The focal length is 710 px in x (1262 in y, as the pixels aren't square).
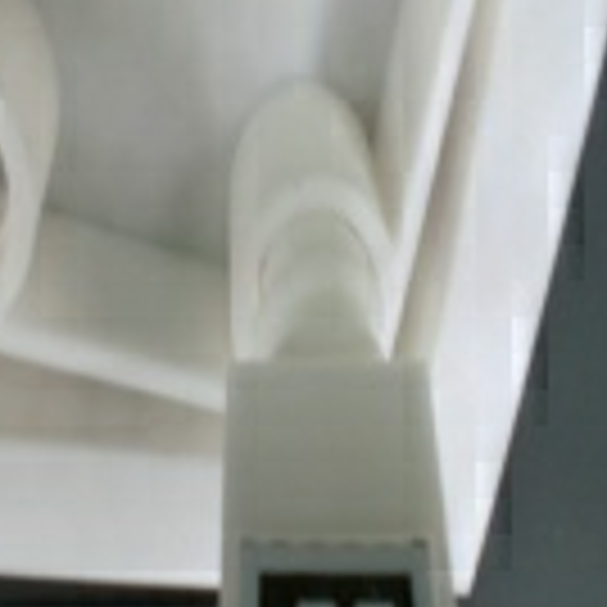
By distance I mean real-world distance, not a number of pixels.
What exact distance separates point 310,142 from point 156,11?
0.04 metres

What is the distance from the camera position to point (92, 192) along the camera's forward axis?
0.538ft

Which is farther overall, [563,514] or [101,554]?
[563,514]

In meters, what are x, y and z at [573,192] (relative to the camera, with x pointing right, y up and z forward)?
(0.064, 0.015, 0.171)

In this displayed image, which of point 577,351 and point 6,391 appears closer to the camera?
point 6,391

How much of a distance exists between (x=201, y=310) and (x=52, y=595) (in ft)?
0.26

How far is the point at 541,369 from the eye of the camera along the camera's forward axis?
0.19 meters

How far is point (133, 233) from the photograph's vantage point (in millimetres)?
168

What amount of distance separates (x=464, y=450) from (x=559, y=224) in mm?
34

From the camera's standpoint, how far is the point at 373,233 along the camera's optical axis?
0.14 m

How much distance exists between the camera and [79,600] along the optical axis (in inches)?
7.96

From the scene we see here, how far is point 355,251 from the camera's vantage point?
12.3 cm

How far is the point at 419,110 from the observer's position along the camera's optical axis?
0.14 m

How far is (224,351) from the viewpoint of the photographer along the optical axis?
0.15 m

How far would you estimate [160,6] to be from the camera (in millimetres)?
153

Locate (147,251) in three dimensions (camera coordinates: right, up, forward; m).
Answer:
(-0.036, 0.007, 0.165)

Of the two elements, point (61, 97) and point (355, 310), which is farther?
point (61, 97)

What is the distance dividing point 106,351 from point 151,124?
0.03 meters

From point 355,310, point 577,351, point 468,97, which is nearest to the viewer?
point 355,310

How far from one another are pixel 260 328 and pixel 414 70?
0.06 meters

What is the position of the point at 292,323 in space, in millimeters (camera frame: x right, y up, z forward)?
(-2, -2, 101)

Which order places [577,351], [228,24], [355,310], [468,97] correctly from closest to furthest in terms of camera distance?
[355,310] < [468,97] < [228,24] < [577,351]

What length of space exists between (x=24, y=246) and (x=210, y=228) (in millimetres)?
45
